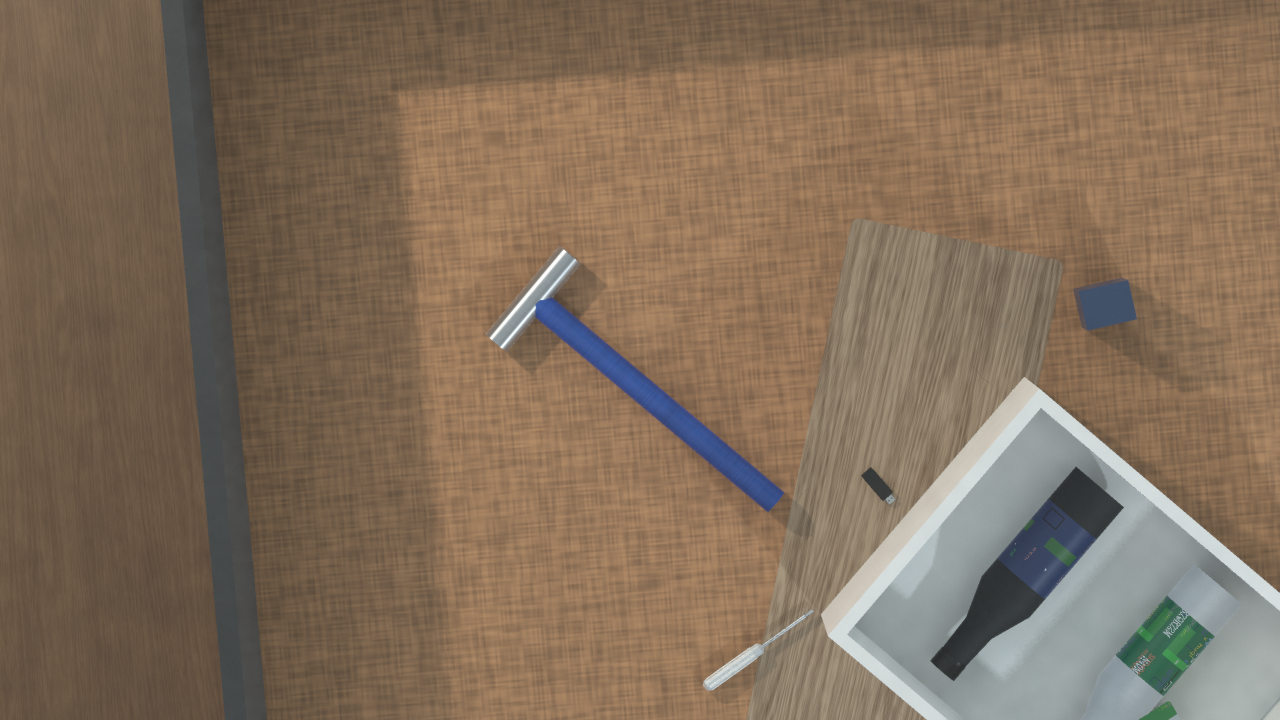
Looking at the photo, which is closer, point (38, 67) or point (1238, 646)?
point (1238, 646)

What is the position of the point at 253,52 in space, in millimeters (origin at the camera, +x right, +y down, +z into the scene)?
(-369, -293, 4280)

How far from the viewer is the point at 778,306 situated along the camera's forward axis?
4.293m

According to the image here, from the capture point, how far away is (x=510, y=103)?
4.282 metres

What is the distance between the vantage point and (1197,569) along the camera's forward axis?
13.978ft

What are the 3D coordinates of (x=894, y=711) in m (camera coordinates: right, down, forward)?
(0.245, 0.338, 4.316)

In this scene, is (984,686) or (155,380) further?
(155,380)

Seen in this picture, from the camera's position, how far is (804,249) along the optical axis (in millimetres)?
4290

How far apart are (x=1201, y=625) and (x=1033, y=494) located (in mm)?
204

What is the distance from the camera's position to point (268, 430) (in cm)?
430.2

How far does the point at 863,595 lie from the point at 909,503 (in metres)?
0.191

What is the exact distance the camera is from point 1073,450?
4298mm

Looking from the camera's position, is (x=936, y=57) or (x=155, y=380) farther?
(x=155, y=380)

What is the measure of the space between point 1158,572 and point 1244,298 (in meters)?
0.275

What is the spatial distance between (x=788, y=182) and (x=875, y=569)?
0.384 metres

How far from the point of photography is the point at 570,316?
14.024 ft

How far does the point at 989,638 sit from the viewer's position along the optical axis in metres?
4.269
